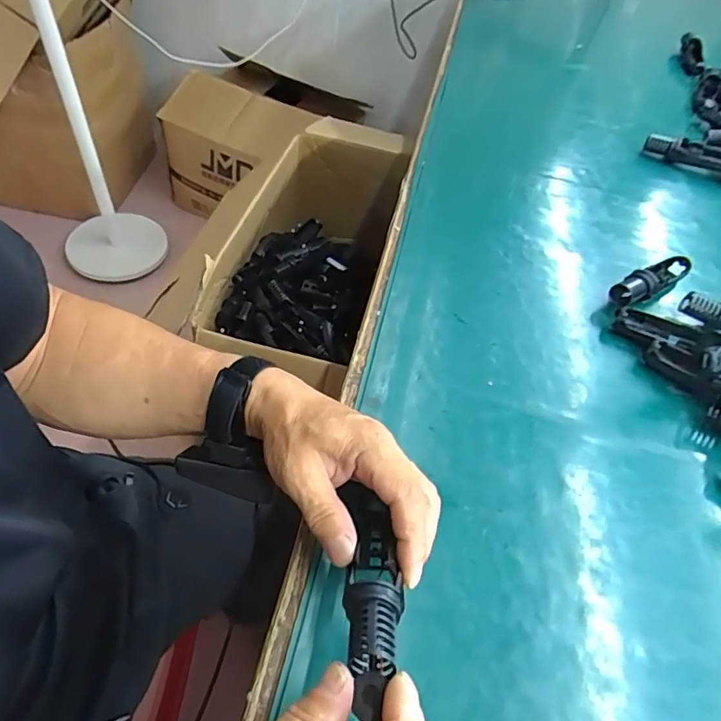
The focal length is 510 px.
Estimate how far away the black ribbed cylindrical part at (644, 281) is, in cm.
53.2
